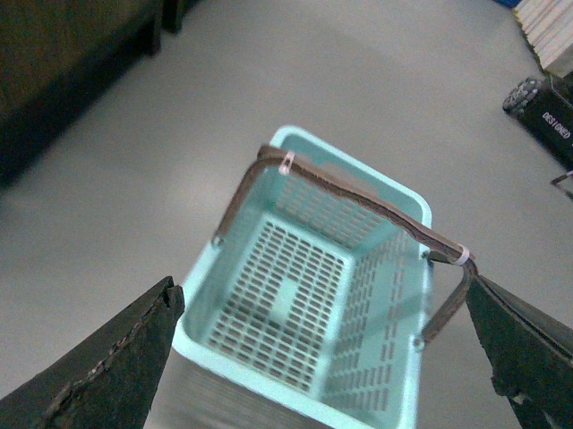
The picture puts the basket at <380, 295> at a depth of 55.4 cm.
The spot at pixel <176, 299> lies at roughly 9.7 cm from the camera.
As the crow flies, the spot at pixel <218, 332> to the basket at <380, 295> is 25.8 cm.
